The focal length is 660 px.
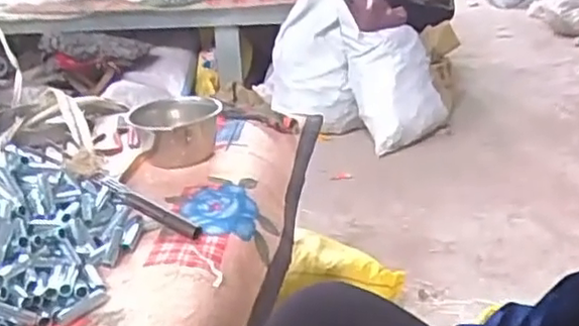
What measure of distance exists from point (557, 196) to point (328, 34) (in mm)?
944

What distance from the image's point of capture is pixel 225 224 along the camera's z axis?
2.284ft

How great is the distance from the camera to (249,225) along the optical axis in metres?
0.728

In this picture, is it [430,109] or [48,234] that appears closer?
[48,234]

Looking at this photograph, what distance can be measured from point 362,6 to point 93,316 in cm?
193.0

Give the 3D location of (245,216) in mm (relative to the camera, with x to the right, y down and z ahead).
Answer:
(-49, 59, 734)

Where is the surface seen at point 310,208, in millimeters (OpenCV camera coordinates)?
(61, 133, 1943)

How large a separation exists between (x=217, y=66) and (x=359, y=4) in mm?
692

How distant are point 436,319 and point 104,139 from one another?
0.841 meters

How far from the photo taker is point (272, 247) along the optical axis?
73.8 cm

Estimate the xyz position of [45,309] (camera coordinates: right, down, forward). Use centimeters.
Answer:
(-20.4, 12.2, 55.3)

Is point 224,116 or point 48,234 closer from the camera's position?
point 48,234

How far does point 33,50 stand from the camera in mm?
2755

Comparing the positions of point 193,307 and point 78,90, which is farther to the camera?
point 78,90

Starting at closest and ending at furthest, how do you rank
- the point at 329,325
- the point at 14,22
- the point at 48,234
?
the point at 329,325, the point at 48,234, the point at 14,22

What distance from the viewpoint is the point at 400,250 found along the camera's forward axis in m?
1.675

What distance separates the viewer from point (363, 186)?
2032 mm

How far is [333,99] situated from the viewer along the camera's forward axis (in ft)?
8.199

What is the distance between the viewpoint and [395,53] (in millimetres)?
2368

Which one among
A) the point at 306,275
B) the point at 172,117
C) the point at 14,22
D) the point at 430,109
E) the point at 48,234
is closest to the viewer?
the point at 48,234

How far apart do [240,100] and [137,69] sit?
43.1 centimetres

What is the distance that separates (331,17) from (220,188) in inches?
65.00

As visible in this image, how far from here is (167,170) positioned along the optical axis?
0.838m
